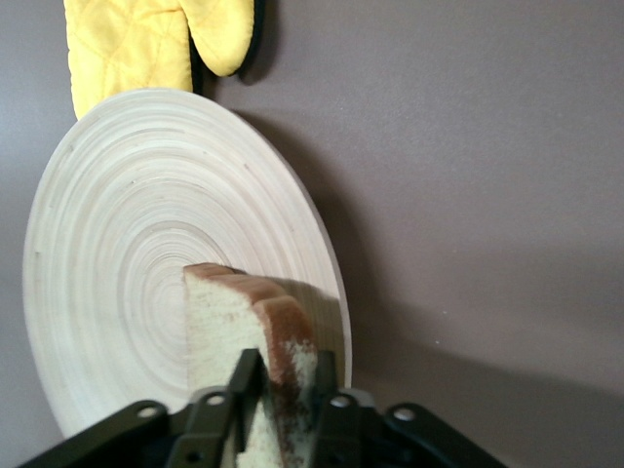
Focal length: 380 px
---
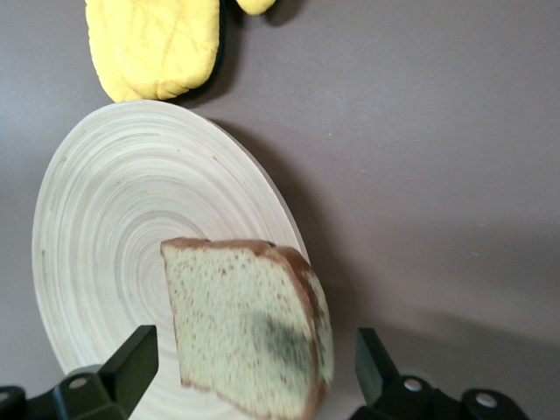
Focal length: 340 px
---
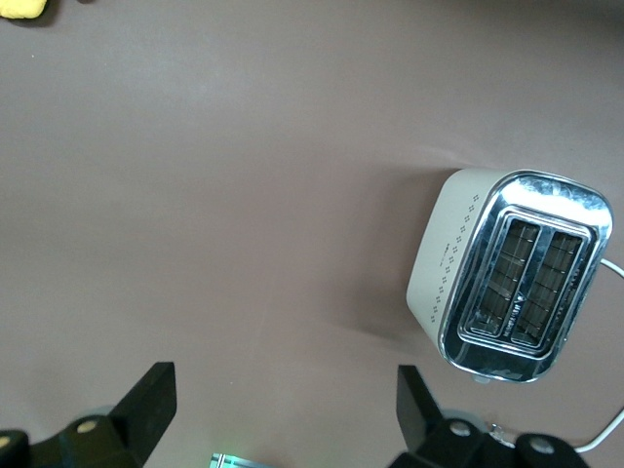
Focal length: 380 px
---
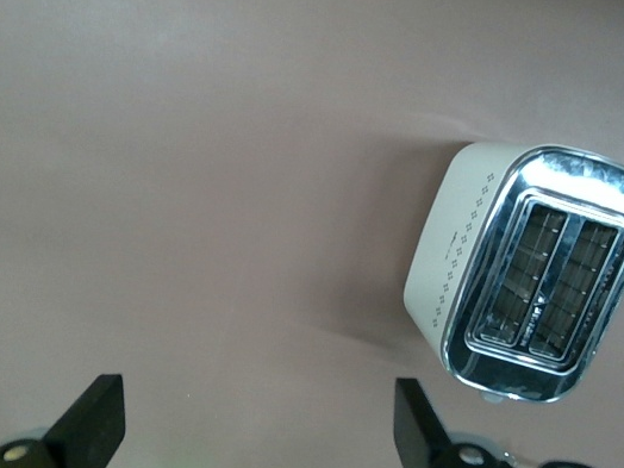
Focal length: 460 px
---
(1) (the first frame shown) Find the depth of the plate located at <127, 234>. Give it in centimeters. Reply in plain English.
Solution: The range from the camera to the plate located at <127, 234> is 27.3 centimeters.
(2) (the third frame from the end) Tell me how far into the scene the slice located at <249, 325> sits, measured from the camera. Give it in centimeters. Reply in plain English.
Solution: Relative to the camera, the slice located at <249, 325> sits at a depth of 20.3 centimeters.
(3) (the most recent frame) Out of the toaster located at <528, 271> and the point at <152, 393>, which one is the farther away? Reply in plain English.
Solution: Checking the toaster located at <528, 271> against the point at <152, 393>, the farther from the camera turns out to be the point at <152, 393>.
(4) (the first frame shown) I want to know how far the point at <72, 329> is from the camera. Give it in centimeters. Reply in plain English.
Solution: The point at <72, 329> sits 30.9 centimeters from the camera.
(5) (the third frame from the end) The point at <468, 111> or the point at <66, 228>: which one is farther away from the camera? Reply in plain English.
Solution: Of the pair the point at <468, 111> and the point at <66, 228>, the one farther out is the point at <66, 228>.
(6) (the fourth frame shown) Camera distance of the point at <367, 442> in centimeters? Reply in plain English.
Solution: The camera is separated from the point at <367, 442> by 67.4 centimeters.
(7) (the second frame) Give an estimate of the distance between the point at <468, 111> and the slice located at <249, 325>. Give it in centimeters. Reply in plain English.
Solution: The point at <468, 111> and the slice located at <249, 325> sit about 17.3 centimeters from each other.
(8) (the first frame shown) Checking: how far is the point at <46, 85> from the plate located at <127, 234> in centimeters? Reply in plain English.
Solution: A string stretched from the point at <46, 85> to the plate located at <127, 234> would measure 21.3 centimeters.
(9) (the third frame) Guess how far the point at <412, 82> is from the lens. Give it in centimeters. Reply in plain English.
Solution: The depth of the point at <412, 82> is 55.8 centimeters.
